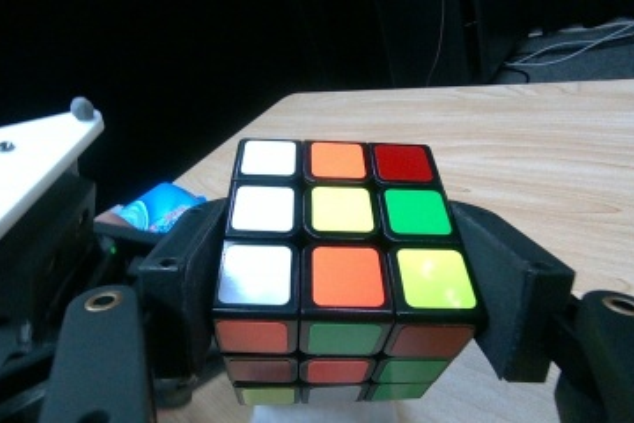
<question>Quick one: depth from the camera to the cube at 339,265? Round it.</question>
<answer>Approx. 8 cm.</answer>
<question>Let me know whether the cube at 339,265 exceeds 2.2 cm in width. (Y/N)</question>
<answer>Y.</answer>
